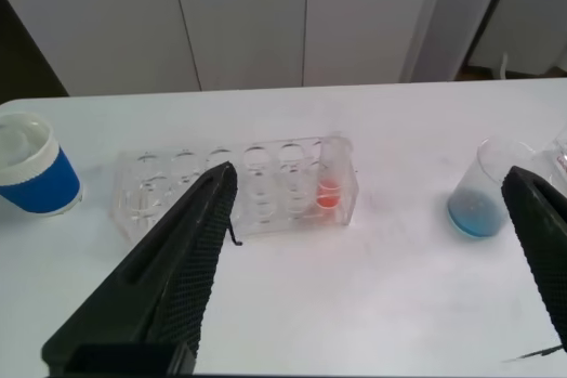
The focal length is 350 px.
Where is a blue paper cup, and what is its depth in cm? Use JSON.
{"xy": [36, 169], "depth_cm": 32.5}
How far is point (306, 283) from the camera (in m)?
0.37
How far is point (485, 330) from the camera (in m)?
0.36
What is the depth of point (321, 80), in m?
1.35
